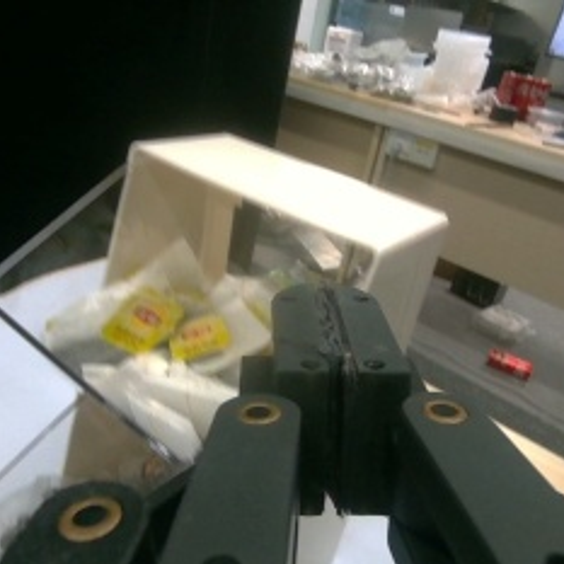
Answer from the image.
The width of the yellow packet seen at (168, 327) is thirty-one millimetres.
Measured from the camera, the yellow packet seen at (168, 327) is two hundred forty-four millimetres away.
